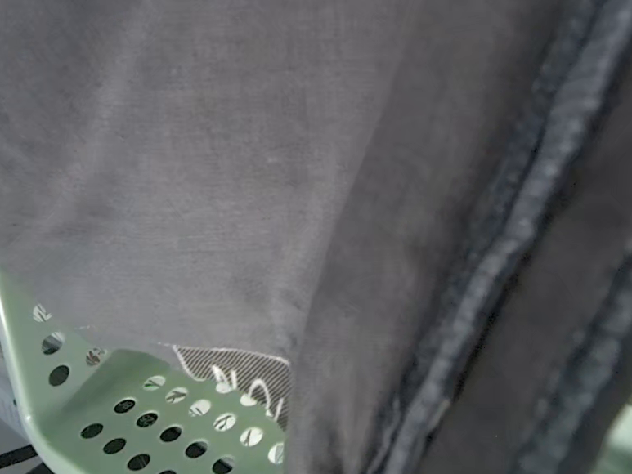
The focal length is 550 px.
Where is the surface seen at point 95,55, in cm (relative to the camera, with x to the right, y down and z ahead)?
(-4.6, -3.7, 12.6)

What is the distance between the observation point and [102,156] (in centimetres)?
14.3

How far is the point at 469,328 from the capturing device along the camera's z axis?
85mm

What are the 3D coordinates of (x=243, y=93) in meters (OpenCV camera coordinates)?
(-0.014, -0.028, 0.116)

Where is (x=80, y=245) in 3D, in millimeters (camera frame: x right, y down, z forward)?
(-70, 2, 182)

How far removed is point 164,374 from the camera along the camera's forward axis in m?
0.260

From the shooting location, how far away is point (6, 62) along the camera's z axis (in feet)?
0.438

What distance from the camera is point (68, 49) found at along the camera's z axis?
0.127m

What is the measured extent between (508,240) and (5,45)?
0.115m

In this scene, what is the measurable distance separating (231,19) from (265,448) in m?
0.161

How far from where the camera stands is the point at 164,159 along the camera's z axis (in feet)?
0.439

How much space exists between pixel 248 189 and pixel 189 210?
21 mm

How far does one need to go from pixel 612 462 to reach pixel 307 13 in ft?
0.544

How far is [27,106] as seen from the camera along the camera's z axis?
0.461ft

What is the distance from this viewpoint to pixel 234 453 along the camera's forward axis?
8.71 inches

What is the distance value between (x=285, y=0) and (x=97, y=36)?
4.4cm

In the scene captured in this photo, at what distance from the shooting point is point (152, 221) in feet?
0.499
